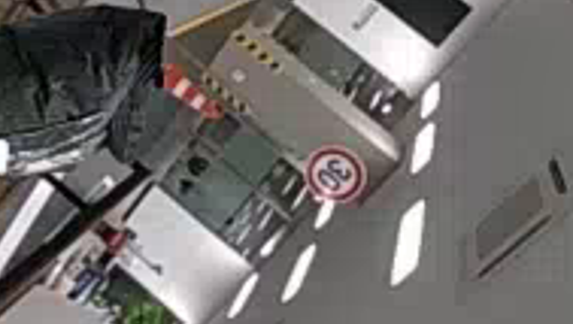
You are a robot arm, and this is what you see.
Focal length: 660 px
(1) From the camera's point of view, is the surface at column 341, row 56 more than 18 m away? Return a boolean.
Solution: false
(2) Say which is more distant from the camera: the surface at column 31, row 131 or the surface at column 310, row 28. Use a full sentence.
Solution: As for the surface at column 31, row 131 and the surface at column 310, row 28, the farther away is the surface at column 310, row 28.
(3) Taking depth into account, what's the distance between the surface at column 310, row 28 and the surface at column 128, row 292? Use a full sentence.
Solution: The real-world distance between the surface at column 310, row 28 and the surface at column 128, row 292 is approximately 4.55 m.
